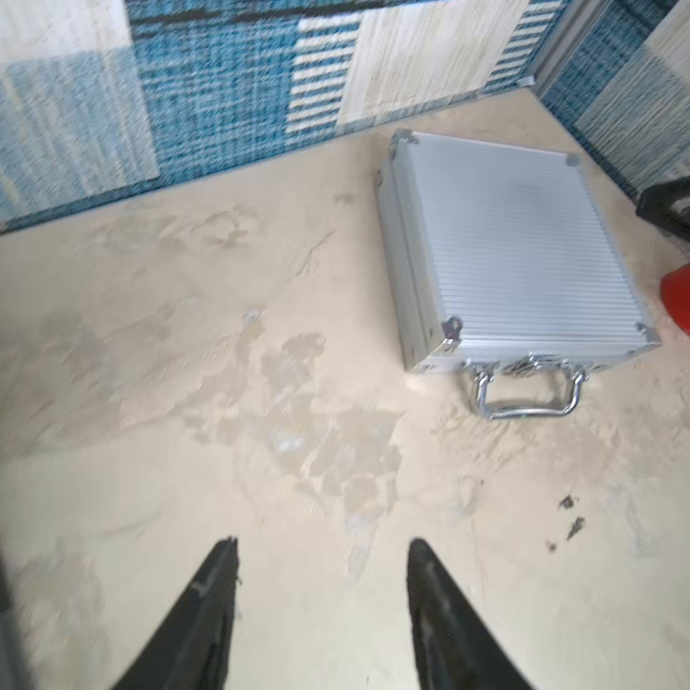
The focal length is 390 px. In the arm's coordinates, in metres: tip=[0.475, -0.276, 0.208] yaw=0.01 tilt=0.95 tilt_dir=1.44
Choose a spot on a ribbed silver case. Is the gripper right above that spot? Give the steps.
Ribbed silver case: pixel (512, 284)
Spot straight below the gripper: (271, 551)
Error right in the image ≈ 0.178 m
Error up in the image ≈ 0.178 m
Image right, in the arm's axes = (cos(yaw), sin(yaw)) = (cos(0.01), sin(0.01)) = (1.000, 0.010)
Image up, in the arm's axes = (-sin(yaw), cos(yaw)) = (-0.010, 1.000)
Move = error right * image right + error up * image up = 0.178 * (1.000, 0.010) + 0.178 * (-0.010, 1.000) = (0.176, 0.180) m
Target = tip + move = (0.475, -0.276) + (0.176, 0.180) = (0.651, -0.096) m
Distance to move = sqrt(0.176^2 + 0.180^2) = 0.252 m
Lined up (within 0.02 m)? 0.252 >= 0.02, so no
